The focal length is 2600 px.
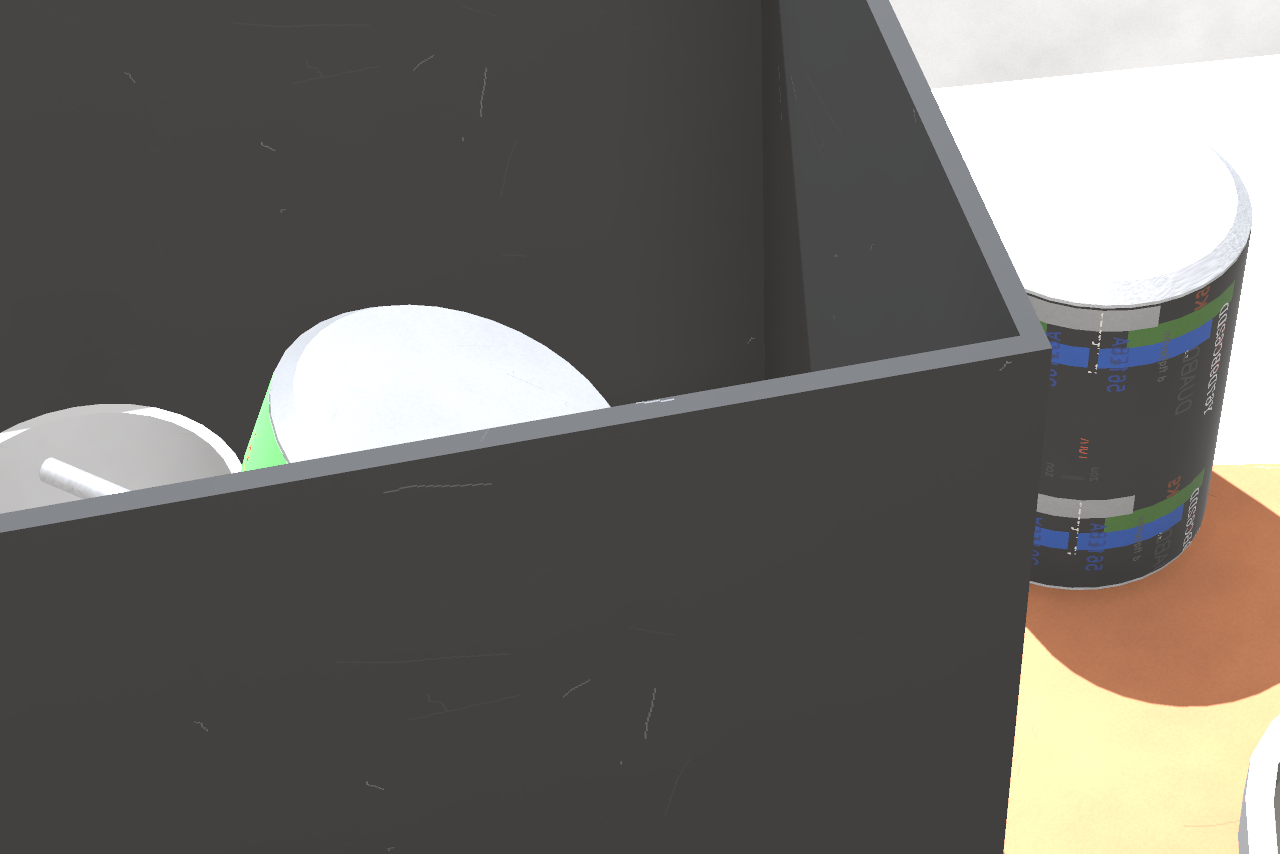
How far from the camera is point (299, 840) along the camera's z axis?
49.4cm

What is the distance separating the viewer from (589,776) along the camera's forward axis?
499mm

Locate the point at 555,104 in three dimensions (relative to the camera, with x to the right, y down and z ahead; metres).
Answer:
(-0.021, -0.078, 0.633)

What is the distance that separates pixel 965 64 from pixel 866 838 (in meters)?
0.66

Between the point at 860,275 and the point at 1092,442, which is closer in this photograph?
the point at 860,275

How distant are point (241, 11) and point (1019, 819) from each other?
27.1 cm

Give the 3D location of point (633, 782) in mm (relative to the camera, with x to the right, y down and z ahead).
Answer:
(-1, 69, 503)

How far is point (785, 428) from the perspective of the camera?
17.45 inches

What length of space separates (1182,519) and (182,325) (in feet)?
0.87

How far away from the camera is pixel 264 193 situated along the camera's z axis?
2.079 feet

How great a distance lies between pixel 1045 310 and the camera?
62.3 centimetres

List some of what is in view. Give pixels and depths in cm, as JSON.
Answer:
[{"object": "can", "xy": [1121, 327], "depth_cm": 62.2}]

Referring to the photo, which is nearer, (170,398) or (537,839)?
(537,839)

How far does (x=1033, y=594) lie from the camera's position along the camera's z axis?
694 mm

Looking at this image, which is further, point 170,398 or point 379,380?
point 170,398

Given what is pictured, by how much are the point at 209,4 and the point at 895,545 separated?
0.22m

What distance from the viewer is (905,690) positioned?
500 mm

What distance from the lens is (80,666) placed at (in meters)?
0.45
